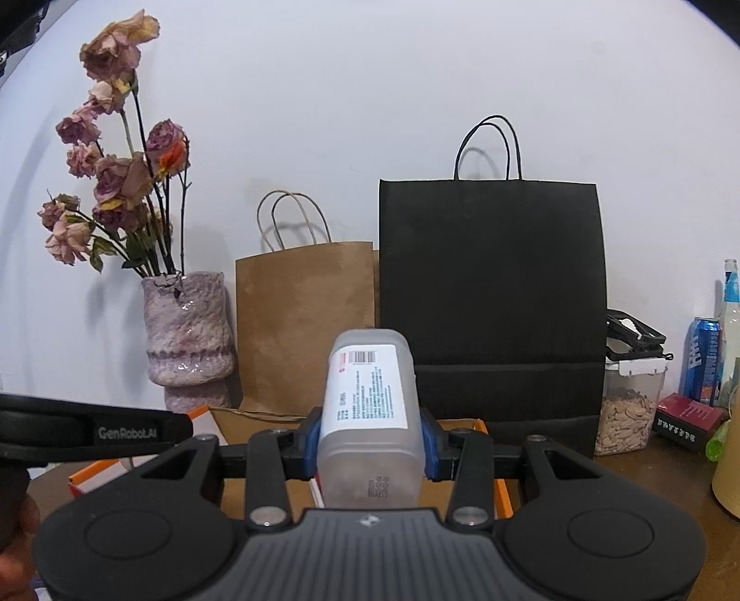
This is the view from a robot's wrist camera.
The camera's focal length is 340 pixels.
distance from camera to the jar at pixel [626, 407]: 0.325 m
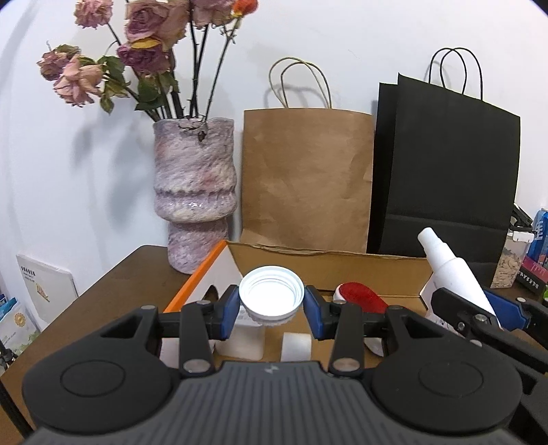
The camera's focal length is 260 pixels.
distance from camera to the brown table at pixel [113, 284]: 0.340 m
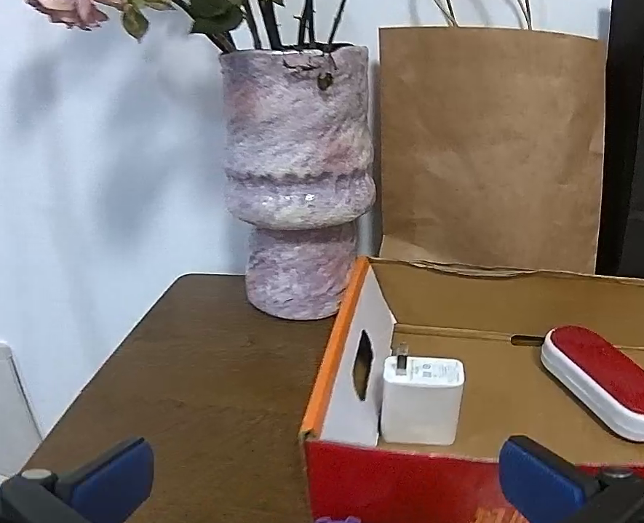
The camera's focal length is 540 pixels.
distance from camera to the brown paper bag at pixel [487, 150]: 0.448 m
